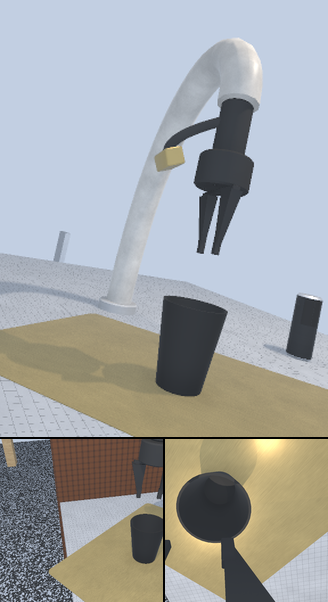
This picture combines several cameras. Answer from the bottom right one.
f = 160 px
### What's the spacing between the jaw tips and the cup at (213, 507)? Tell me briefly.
Right now, the cup at (213, 507) is 16.3 centimeters from the gripper tips.

